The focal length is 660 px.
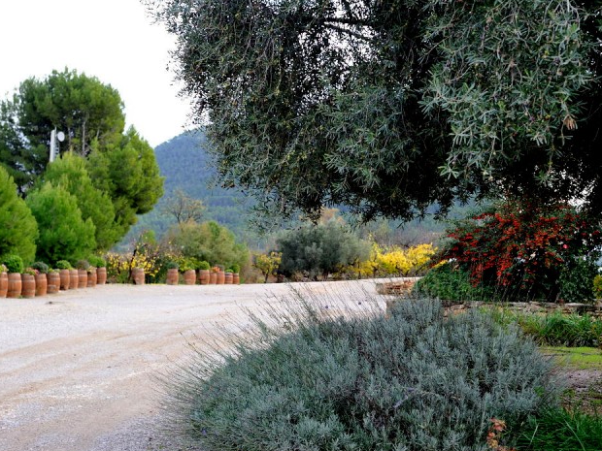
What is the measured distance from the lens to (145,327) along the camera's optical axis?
11.7 meters

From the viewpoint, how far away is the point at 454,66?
4062 mm

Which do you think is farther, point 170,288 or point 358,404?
point 170,288

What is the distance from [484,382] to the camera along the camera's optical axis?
13.2 ft

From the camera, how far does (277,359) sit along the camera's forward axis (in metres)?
4.54

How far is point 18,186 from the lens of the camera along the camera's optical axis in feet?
112

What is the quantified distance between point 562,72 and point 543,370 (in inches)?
74.9

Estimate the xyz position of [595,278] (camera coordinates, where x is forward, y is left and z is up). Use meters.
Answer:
(11.64, -5.13, -0.93)

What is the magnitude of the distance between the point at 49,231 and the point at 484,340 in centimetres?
1744

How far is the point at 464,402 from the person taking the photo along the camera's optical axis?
3853 mm

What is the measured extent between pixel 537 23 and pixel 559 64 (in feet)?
0.99

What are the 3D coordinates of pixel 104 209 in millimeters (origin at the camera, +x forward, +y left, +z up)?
(24731, 7425, 588)

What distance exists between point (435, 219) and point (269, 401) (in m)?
2.77

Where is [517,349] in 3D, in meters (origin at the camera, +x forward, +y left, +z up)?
(4.32, -1.40, -0.81)

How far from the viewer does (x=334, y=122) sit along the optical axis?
15.7 feet

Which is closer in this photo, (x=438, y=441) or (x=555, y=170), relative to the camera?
(x=438, y=441)

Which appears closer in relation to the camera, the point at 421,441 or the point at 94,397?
the point at 421,441

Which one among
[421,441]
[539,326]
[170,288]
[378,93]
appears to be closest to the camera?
[421,441]

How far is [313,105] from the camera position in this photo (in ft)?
17.6

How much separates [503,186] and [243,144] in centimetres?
228

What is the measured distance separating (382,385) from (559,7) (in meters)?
2.37

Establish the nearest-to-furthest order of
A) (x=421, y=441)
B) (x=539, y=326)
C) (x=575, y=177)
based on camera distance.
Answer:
(x=421, y=441)
(x=575, y=177)
(x=539, y=326)

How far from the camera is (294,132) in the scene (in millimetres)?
5259
